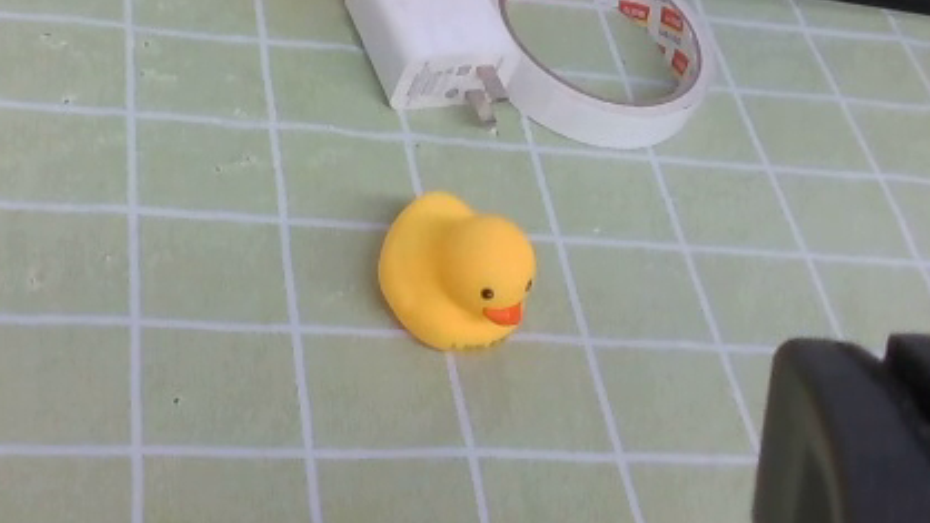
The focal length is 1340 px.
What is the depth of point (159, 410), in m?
0.370
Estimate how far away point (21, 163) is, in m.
0.414
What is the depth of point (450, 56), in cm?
46.3
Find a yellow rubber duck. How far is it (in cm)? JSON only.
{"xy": [454, 263], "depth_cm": 39.6}
